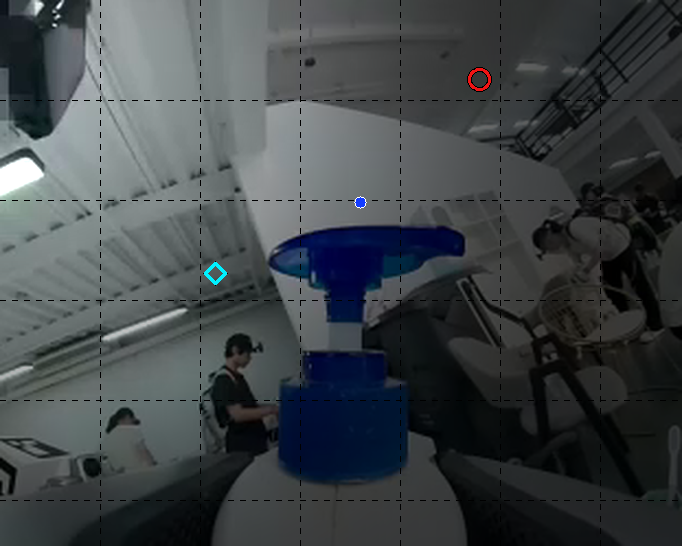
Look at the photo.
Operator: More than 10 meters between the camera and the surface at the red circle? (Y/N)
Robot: N.
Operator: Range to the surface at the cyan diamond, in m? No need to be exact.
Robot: 4.1 meters.
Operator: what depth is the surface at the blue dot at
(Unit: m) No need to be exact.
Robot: 3.1 meters.
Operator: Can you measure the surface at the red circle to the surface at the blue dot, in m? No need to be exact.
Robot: 5.1 meters.
